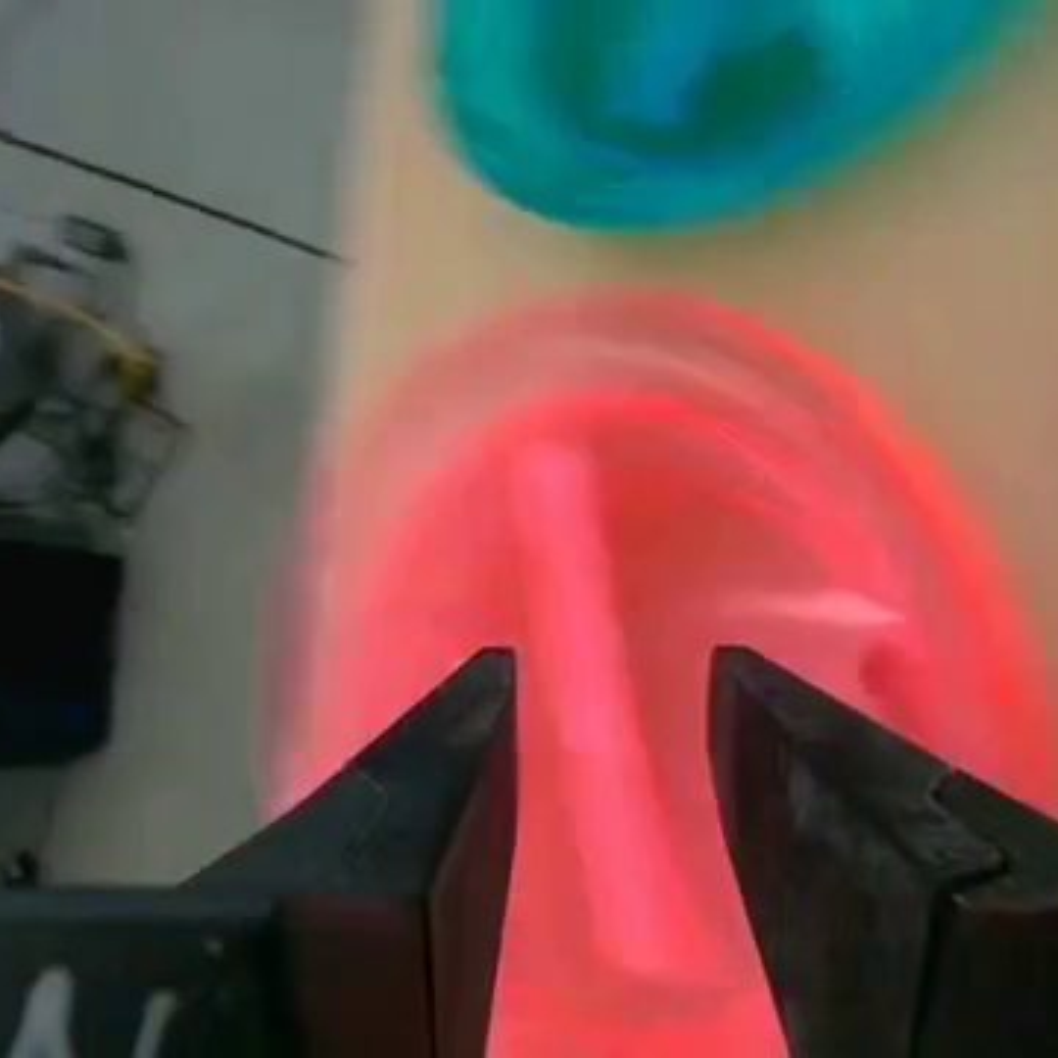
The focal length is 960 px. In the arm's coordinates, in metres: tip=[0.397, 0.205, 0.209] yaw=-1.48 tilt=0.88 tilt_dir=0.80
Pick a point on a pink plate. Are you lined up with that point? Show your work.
Pink plate: pixel (824, 559)
Spot straight below the gripper: (826, 733)
Gap right in the picture ≈ 0.004 m
Gap up in the picture ≈ 0.028 m
Picture right, in the arm's axes = (cos(yaw), sin(yaw)) = (cos(-1.48), sin(-1.48)) = (0.091, -0.996)
Picture up, in the arm's axes = (-sin(yaw), cos(yaw)) = (0.996, 0.091)
Move = gap right × picture right + gap up × picture up = 0.004 × (0.091, -0.996) + 0.028 × (0.996, 0.091) = (0.028, -0.001) m
Goal = tip + move = (0.397, 0.205) + (0.028, -0.001) = (0.425, 0.204) m
Distance to move = √(0.028² + (-0.001)²) = 0.028 m
Lined up (within 0.02 m)? 0.028 ≥ 0.02, so no
